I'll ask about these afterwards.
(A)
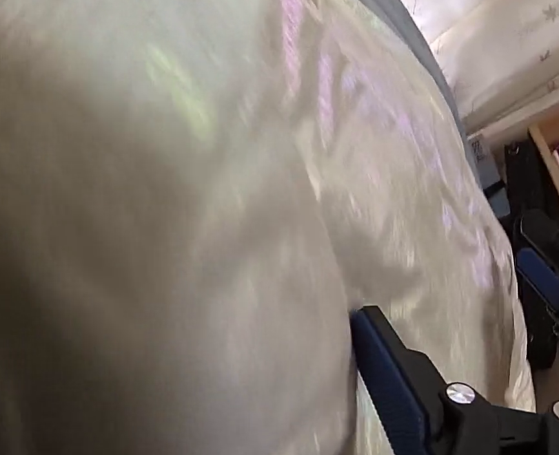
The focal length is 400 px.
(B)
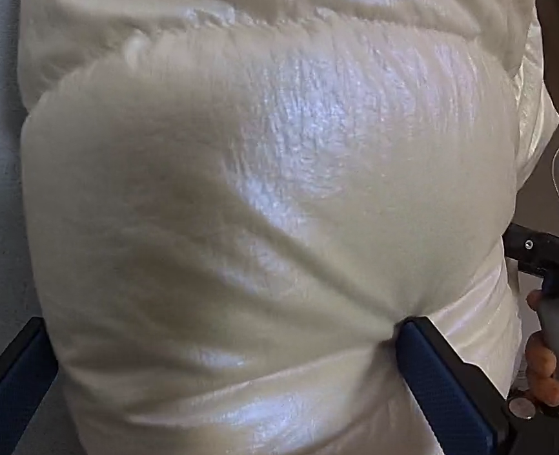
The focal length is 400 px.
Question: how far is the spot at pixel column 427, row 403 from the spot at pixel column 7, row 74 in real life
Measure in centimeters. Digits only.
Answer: 15.2

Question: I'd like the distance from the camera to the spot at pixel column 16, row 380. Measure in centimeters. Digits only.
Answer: 7.2

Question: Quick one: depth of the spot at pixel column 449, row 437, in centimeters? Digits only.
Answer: 7.8

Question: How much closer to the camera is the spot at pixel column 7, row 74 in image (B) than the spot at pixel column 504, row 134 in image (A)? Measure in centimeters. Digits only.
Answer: 116.3

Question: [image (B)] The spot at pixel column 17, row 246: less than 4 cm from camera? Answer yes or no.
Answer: No

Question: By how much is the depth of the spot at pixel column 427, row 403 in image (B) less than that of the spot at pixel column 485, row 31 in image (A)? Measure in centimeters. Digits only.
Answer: 103.7

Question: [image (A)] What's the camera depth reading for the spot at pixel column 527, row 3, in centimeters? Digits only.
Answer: 100.3

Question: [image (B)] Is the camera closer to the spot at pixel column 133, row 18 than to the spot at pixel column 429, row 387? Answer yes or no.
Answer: Yes

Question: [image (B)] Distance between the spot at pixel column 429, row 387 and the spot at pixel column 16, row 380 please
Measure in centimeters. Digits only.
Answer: 9.9

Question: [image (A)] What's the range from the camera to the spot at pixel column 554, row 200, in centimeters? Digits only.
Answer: 108.2

